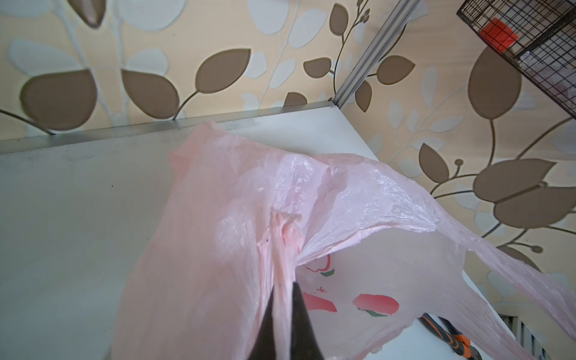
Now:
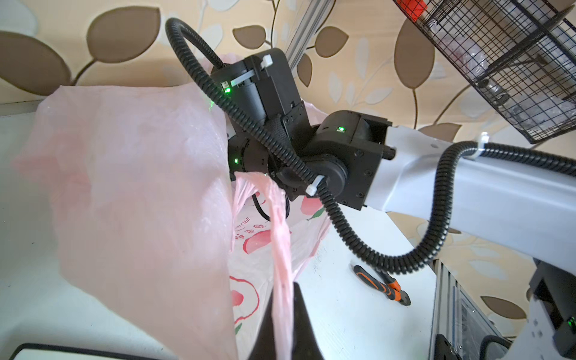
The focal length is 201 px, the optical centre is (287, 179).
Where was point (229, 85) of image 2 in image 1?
moved
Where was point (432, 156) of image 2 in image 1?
moved
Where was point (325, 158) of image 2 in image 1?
moved
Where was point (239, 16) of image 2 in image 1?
[311, 50]
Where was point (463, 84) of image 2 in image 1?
[561, 117]
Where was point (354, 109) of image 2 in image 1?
[416, 136]
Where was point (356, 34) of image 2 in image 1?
[424, 63]
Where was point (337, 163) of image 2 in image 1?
moved
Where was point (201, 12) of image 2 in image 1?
[281, 50]
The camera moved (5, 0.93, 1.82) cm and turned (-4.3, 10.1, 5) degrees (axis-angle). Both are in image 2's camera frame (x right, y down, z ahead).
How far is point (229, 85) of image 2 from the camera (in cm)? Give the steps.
In image 1: it moved, so can't triangulate
Estimated depth ~ 15.7 cm
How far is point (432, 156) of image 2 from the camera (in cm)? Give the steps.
In image 1: it moved, so can't triangulate
Estimated depth ~ 15.0 cm
